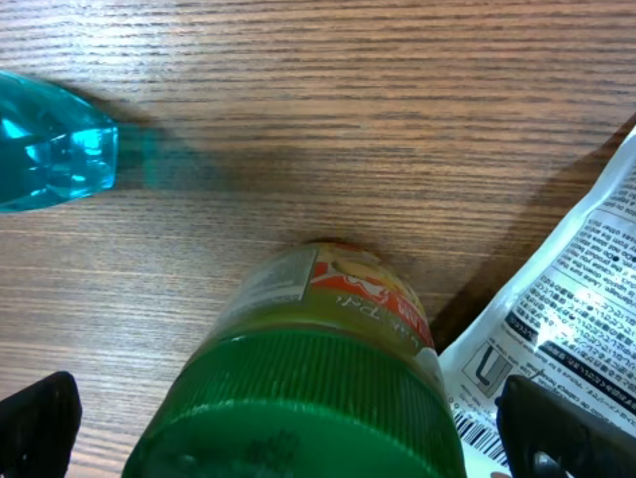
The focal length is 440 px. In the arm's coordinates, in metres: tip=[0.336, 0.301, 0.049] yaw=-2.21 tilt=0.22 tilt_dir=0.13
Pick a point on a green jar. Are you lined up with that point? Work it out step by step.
Green jar: at (307, 397)
Where the gripper would land: (315, 288)
Offset right in the image ≈ 0.007 m
Offset up in the image ≈ 0.016 m (measured parallel to the ground, though from here the point appears below the landing spot)
Image right, in the arm's axes = (cos(yaw), sin(yaw)) = (cos(-2.21), sin(-2.21)) = (-0.597, -0.803)
Image up, in the arm's axes = (-sin(yaw), cos(yaw)) = (0.803, -0.597)
Move = offset right × image right + offset up × image up = 0.007 × (-0.597, -0.803) + 0.016 × (0.803, -0.597) = (0.009, -0.015) m
Goal = tip + move = (0.336, 0.301) + (0.009, -0.015) = (0.345, 0.286) m
Length of the move = √(0.009² + (-0.015)²) = 0.017 m
Lined up (within 0.02 m)? 0.017 < 0.02, so yes
